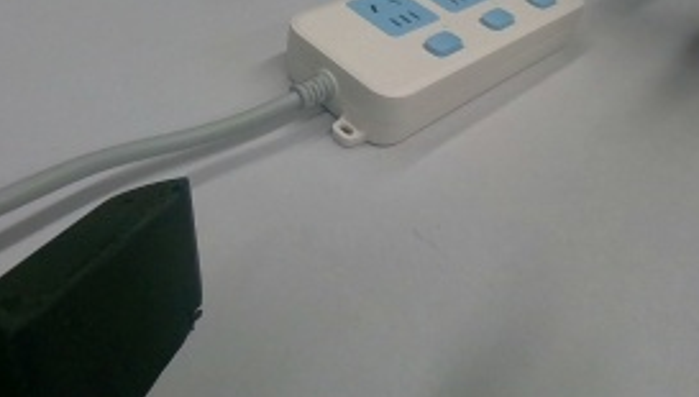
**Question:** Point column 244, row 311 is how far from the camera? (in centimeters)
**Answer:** About 18.6 cm.

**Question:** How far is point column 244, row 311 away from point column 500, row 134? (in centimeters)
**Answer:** About 14.2 cm.

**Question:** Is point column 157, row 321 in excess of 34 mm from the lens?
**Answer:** Yes.

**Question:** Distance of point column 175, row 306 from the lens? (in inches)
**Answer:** About 3.4 in.

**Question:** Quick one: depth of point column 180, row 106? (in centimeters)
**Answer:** About 24.7 cm.

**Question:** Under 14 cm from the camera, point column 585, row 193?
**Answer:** No.

